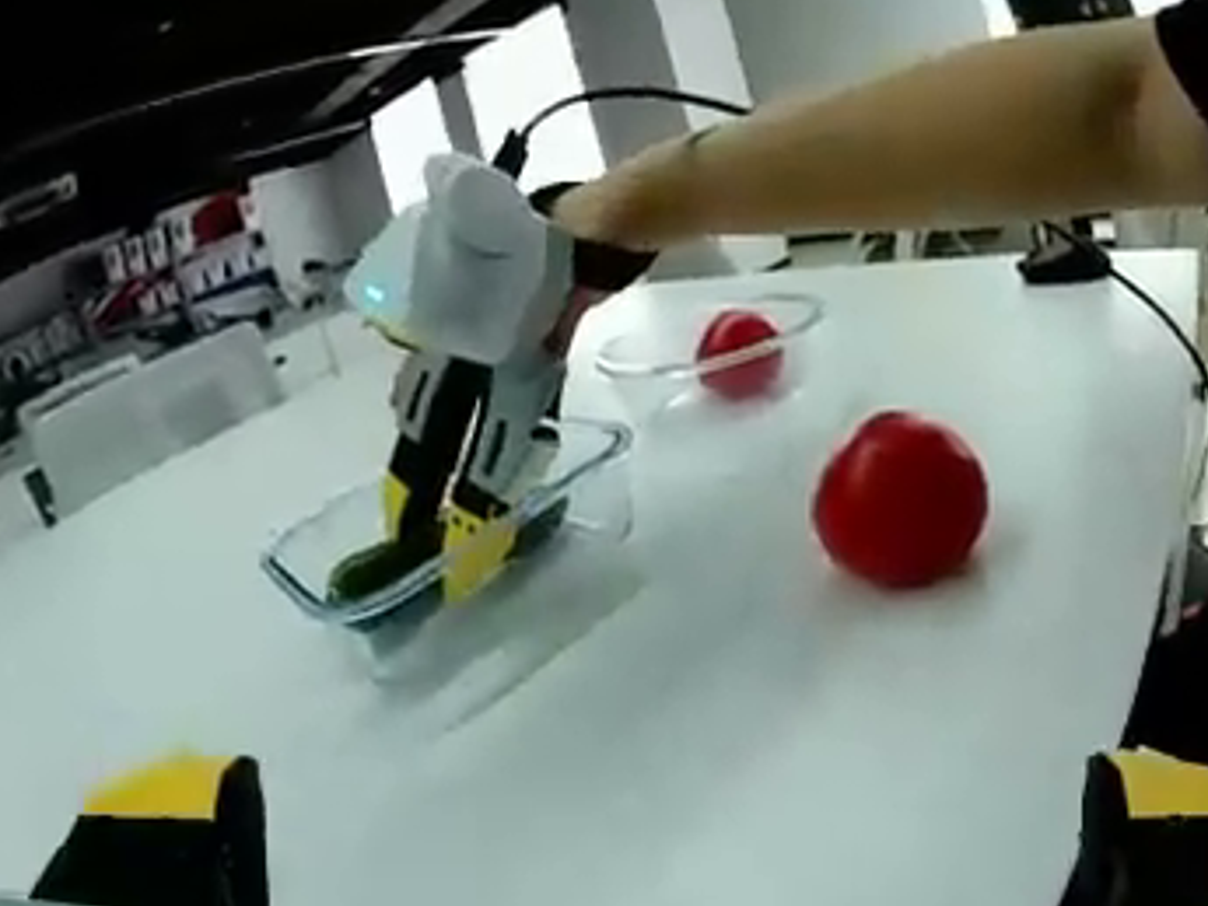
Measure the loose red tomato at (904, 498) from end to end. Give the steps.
Physical size ≈ 7.0 cm
Endpoints: (864, 579), (941, 425)
Apparent size = sqrt((941 - 864)^2 + (579 - 425)^2) = 172 px
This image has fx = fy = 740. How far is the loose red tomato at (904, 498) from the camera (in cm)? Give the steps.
Distance = focal length * physical size / apparent size = 740 * 7.0 / 172 = 30.1 cm
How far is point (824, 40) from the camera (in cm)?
450.2
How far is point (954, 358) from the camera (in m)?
0.53
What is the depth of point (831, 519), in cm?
29.5
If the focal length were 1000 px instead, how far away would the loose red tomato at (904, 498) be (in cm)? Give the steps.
Distance = focal length * physical size / apparent size = 1000 * 7.0 / 172 = 40.7 cm
